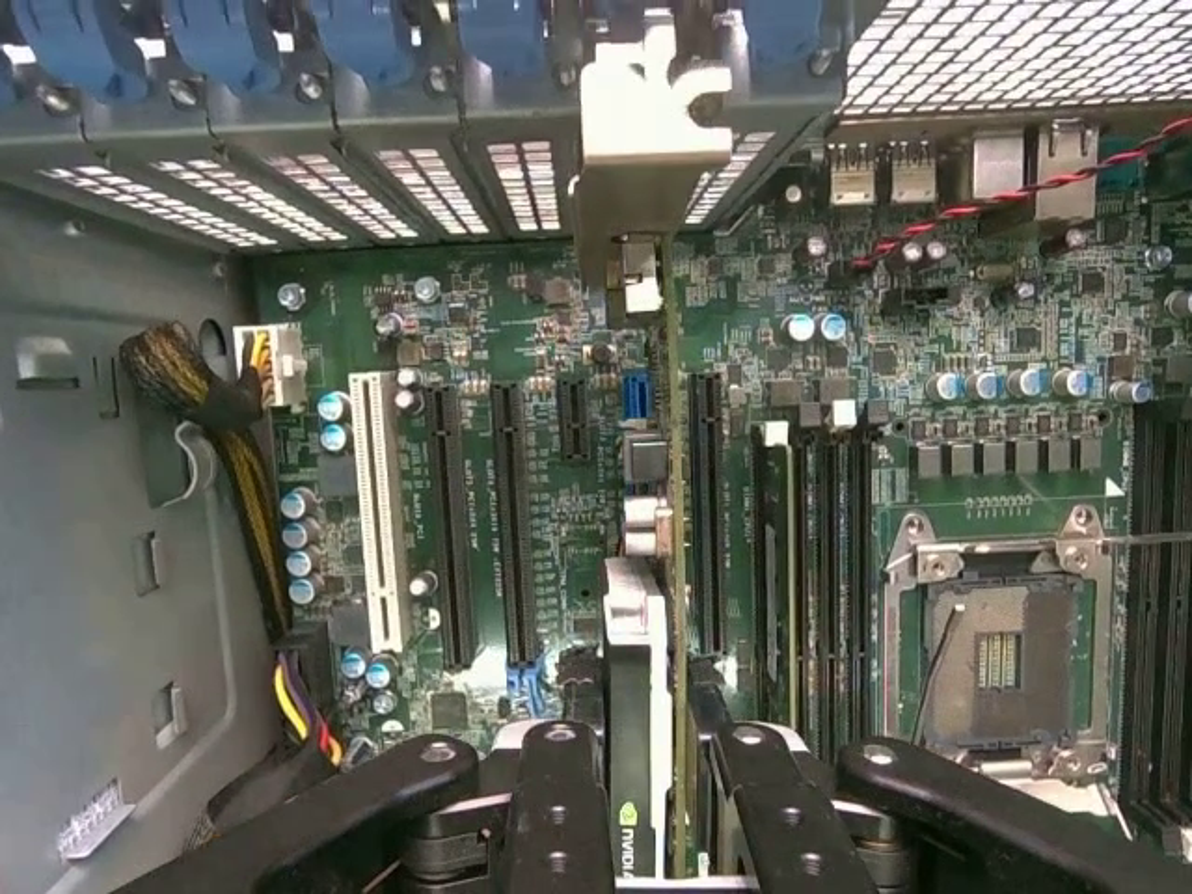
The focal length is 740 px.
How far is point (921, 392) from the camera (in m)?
0.232
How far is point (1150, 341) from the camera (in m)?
0.232
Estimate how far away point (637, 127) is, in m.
0.108
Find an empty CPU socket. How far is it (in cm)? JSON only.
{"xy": [997, 652], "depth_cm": 24.1}
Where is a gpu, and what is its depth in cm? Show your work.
Location: (637, 643)
Edge pixels: (604, 717), (669, 716)
Apparent size = √((669 − 604)² + (717 − 716)²) = 65 px
Real size ≈ 1.2 cm
Distance = focal length × real size / apparent size = 740 × 1.2 / 65 = 13.7 cm
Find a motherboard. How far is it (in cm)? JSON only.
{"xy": [542, 356], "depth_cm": 22.9}
